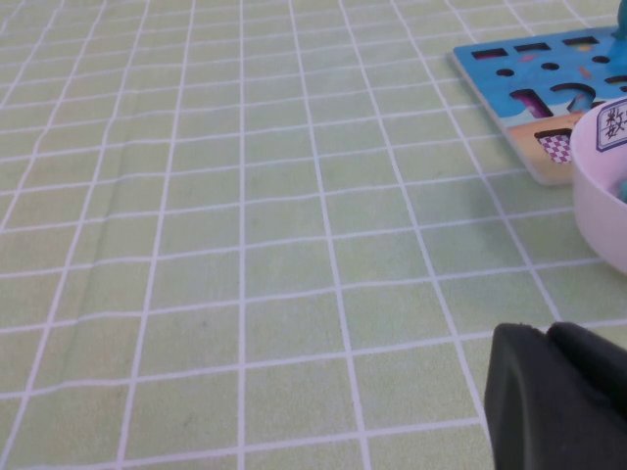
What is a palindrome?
A palindrome is a word or phrase that reads the same forwards and backwards.

Determine whether point column 101, row 314 is positioned farther from the camera than point column 597, row 21. Reply YES or NO.
NO.

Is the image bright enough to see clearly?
Yes, the scene is evenly lit and easy to make out.

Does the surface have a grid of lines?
Yes, pale grid lines.

Check: the pink bowl at column 598, row 216 nearer than 70 centimeters to camera? Reply YES or NO.
YES.

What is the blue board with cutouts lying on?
The blue board is lying on the tiled surface.

